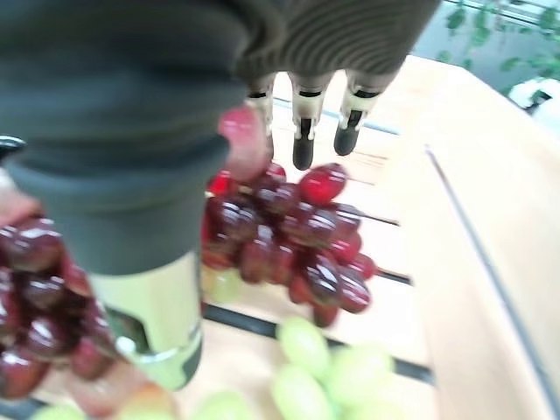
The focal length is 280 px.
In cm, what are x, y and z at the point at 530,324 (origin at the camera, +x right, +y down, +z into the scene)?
(13.0, 5.0, 13.4)

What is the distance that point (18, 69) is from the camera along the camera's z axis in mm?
41

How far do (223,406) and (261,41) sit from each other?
0.130m

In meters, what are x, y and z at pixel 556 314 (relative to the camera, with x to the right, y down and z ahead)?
(0.134, 0.042, 0.125)

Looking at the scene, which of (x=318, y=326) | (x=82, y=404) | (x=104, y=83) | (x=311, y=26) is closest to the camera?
(x=104, y=83)

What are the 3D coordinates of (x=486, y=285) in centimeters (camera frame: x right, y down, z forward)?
(12.8, 3.6, 16.2)

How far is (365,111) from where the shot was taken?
0.424ft

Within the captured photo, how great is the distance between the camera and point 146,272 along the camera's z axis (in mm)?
64

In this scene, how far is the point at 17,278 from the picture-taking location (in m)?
0.115

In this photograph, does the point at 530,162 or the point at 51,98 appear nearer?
the point at 51,98

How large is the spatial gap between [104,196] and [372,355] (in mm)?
134

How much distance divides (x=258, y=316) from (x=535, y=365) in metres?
0.141

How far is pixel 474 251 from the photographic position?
0.581 ft

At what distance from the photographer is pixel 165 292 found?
0.226 ft

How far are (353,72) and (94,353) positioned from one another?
0.488 ft

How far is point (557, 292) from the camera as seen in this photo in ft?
0.419

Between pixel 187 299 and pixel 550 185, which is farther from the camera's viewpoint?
pixel 550 185

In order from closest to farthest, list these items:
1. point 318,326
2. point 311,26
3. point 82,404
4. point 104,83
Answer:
point 104,83 < point 311,26 < point 82,404 < point 318,326

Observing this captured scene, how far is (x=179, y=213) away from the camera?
0.061 m

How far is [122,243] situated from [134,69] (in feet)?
0.111

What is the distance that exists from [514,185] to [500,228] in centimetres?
2.7

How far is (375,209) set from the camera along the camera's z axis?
0.287 meters
